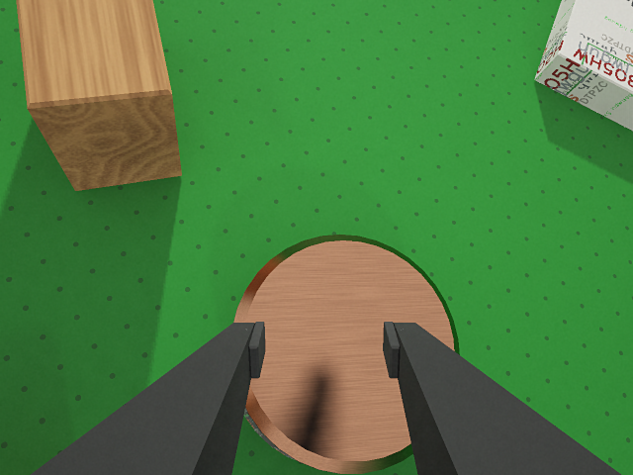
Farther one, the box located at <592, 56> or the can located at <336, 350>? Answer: box
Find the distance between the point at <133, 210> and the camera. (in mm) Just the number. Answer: 214
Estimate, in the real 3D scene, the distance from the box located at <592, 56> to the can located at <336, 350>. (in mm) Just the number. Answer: 219
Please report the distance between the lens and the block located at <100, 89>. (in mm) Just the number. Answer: 162
